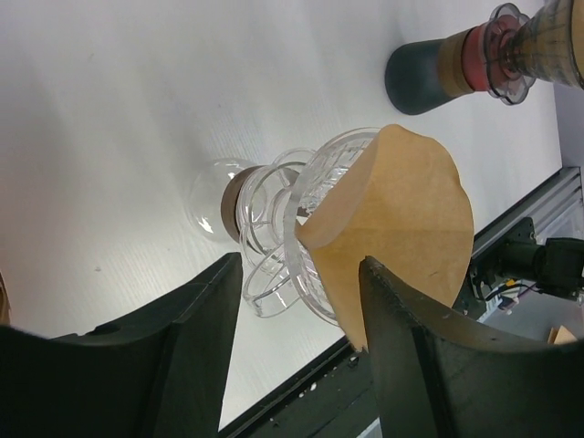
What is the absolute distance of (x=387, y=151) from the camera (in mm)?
155

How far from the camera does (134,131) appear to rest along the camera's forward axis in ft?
1.019

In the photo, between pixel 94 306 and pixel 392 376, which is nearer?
pixel 392 376

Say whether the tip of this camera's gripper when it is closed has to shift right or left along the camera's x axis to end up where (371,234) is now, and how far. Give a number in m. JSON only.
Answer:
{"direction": "right", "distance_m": 0.031}

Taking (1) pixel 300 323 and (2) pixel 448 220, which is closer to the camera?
(2) pixel 448 220

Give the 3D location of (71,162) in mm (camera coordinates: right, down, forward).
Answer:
(-184, -46, 289)

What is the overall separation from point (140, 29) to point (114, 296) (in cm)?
23.4

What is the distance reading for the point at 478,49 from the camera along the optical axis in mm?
351

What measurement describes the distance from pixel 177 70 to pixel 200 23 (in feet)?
0.168

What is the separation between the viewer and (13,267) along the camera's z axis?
10.88 inches

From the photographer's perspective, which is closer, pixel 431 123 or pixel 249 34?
pixel 249 34

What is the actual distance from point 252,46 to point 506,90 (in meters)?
0.259

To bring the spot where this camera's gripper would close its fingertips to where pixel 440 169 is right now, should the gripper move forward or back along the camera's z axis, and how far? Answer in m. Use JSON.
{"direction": "forward", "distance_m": 0.024}

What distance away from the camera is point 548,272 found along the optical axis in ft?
1.698

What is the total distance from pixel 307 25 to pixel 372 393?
475mm

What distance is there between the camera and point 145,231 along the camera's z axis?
324mm

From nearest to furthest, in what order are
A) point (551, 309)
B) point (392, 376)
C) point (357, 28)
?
1. point (392, 376)
2. point (357, 28)
3. point (551, 309)

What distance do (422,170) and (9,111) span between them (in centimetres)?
29.8

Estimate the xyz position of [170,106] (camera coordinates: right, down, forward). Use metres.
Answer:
(-0.115, -0.103, 0.324)

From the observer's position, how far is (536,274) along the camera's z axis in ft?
1.795

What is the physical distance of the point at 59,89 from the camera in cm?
28.0

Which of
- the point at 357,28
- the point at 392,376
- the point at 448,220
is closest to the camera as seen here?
the point at 392,376

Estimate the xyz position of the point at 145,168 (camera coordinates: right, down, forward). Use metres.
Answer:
(-0.136, -0.046, 0.318)

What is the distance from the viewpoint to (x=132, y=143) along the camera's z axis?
311 mm

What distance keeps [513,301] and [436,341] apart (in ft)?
2.370

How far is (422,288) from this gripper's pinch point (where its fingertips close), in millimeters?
66

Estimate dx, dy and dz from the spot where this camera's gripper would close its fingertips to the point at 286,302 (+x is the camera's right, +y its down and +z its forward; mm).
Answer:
(-12, 76, 261)
